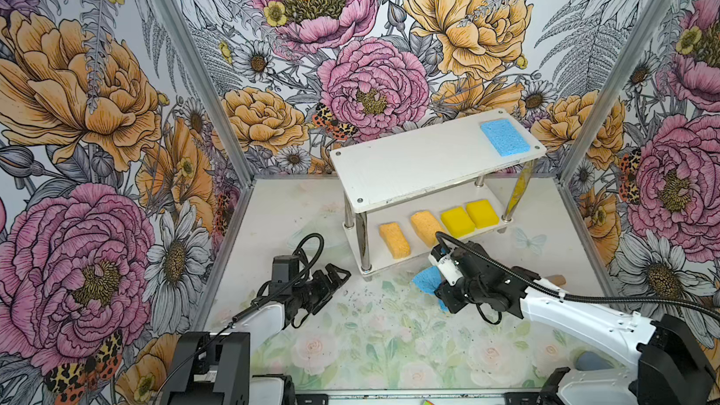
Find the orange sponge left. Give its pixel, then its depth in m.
(391, 232), 0.965 m
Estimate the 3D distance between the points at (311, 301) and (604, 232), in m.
0.920
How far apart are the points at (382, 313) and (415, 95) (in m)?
0.662
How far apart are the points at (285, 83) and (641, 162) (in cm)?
103.7
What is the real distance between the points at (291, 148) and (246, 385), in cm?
86.9
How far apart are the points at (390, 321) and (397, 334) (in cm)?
4.2
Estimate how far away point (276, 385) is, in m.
0.631
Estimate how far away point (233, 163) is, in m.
1.186
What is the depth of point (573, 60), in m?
0.962
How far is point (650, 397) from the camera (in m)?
0.441
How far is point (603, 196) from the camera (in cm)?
107.4
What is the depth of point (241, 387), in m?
0.444
